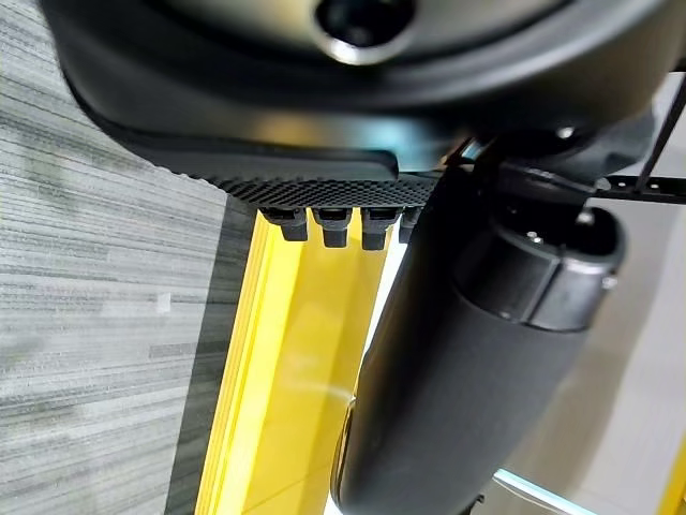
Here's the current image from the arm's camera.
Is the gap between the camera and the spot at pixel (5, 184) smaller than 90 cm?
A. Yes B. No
A
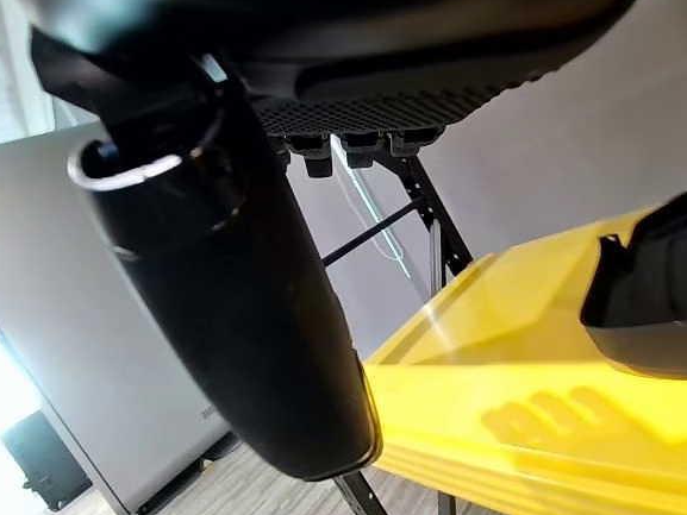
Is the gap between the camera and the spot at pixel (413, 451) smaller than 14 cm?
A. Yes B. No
B
